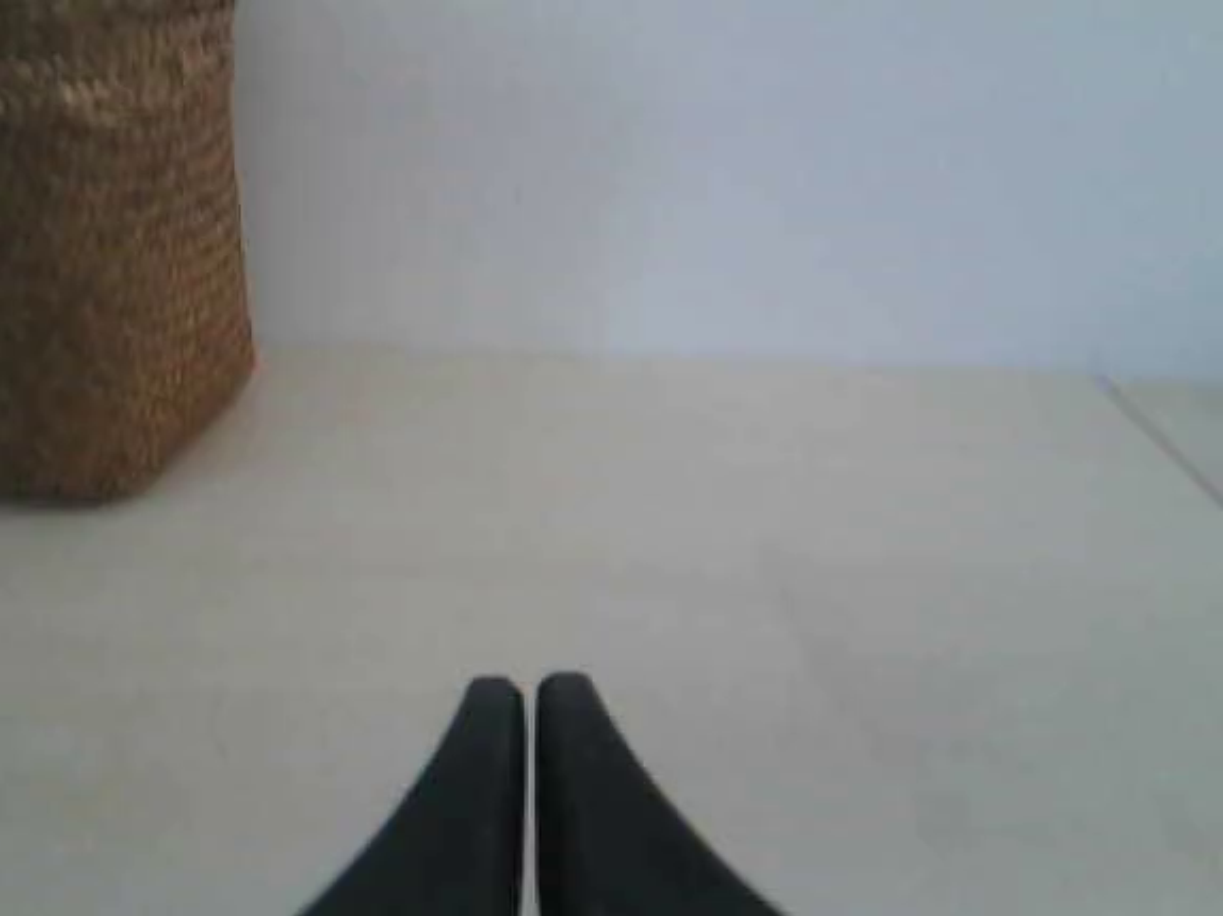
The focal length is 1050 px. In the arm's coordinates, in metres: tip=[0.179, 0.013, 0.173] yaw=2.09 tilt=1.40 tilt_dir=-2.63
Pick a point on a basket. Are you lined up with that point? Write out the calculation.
Basket: pixel (54, 237)
Where the gripper would land if it went straight down: below the image
Gap right in the image ≈ -0.190 m
Gap up in the image ≈ 0.329 m
Image right, in the arm's axes = (cos(yaw), sin(yaw)) = (cos(2.09), sin(2.09)) = (-0.496, 0.868)
Image up, in the arm's axes = (-sin(yaw), cos(yaw)) = (-0.868, -0.496)
Move = gap right * image right + gap up * image up = -0.190 * (-0.496, 0.868) + 0.329 * (-0.868, -0.496) = (-0.191, -0.328) m
Goal = tip + move = (0.179, 0.013) + (-0.191, -0.328) = (-0.012, -0.315) m
Distance to move = sqrt((-0.191)^2 + (-0.328)^2) = 0.380 m
Lined up (within 0.02 m)? 0.380 >= 0.02, so no
